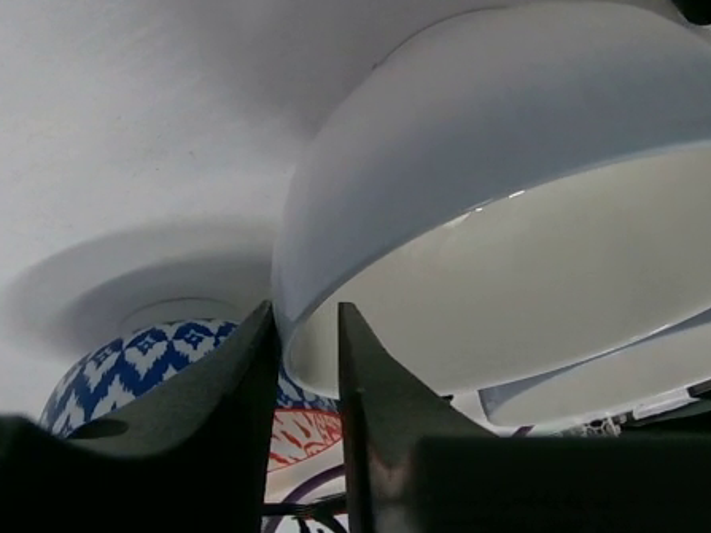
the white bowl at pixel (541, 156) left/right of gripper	right
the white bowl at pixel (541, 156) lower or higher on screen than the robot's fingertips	higher
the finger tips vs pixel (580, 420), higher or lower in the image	higher
